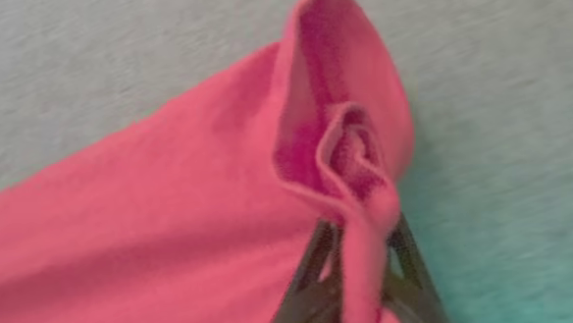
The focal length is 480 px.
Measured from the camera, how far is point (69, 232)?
129 millimetres

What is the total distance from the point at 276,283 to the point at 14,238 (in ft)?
0.25

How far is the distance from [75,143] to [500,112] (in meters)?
0.13

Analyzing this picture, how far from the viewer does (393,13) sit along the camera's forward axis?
151 millimetres

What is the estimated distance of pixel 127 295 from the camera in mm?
117

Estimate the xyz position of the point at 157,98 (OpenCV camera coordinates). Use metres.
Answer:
(-0.040, -0.020, 0.161)

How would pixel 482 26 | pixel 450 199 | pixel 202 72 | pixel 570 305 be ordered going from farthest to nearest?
pixel 202 72 > pixel 482 26 > pixel 450 199 > pixel 570 305

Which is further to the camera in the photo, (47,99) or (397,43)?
(47,99)

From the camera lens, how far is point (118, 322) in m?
0.11

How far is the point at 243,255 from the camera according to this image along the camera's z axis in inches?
4.43

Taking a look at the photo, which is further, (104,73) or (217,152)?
(104,73)

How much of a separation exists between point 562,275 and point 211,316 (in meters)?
0.07

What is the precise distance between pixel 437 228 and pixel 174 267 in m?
0.06

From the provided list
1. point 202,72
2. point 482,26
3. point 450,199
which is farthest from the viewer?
point 202,72

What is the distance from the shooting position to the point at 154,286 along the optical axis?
0.381 feet

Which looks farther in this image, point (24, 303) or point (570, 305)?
point (24, 303)

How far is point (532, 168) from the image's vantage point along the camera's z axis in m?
0.11

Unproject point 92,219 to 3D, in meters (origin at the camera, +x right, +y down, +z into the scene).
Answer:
(-0.048, 0.015, 0.129)

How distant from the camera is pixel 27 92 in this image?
0.610 ft

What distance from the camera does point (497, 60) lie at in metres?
0.13

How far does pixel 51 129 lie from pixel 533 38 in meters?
0.15

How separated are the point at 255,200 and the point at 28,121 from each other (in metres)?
0.10

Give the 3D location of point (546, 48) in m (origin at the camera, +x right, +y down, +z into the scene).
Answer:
(0.071, -0.031, 0.125)
